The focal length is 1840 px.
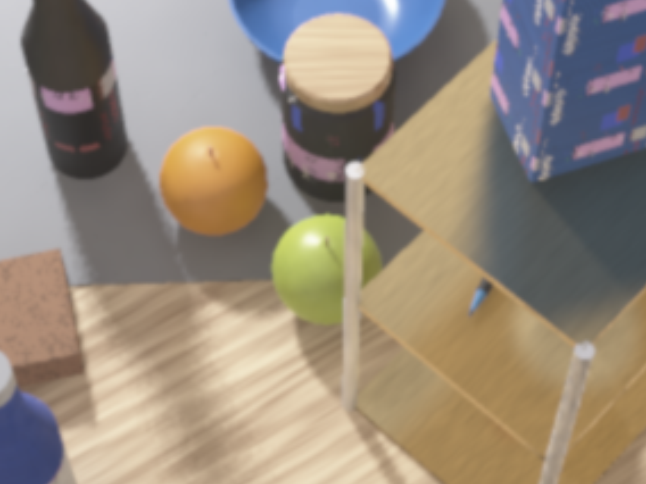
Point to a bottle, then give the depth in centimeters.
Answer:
(71,67), 121.8 centimeters

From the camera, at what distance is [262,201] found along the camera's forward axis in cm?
129.3

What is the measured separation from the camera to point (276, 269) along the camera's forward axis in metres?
1.251

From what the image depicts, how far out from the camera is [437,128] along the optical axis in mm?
1000

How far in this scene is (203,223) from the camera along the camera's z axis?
1.277 meters

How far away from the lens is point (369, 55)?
4.046ft

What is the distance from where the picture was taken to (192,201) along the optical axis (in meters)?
1.267

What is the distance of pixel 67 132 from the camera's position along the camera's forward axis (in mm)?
1286
